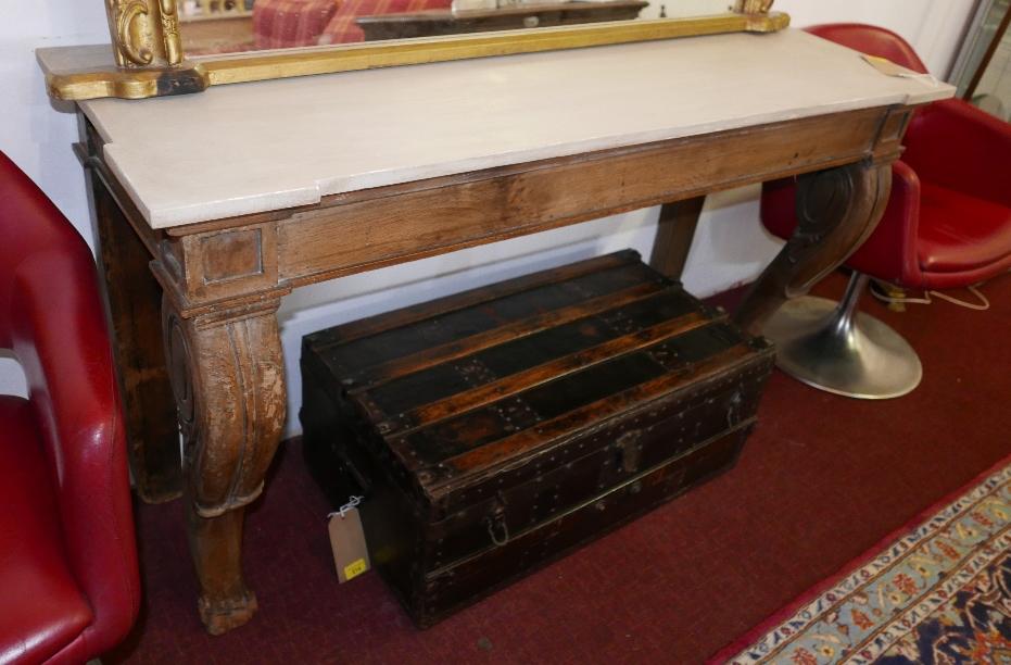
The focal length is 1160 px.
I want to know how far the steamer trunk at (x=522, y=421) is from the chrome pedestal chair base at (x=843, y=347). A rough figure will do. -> 143 cm
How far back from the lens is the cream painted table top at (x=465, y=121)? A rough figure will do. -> 200 cm
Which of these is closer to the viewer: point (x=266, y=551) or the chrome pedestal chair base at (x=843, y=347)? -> Point (x=266, y=551)
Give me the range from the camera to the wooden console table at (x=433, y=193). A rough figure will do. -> 192 cm
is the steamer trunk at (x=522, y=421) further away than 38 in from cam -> Yes
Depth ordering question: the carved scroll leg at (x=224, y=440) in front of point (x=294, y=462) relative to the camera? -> Yes
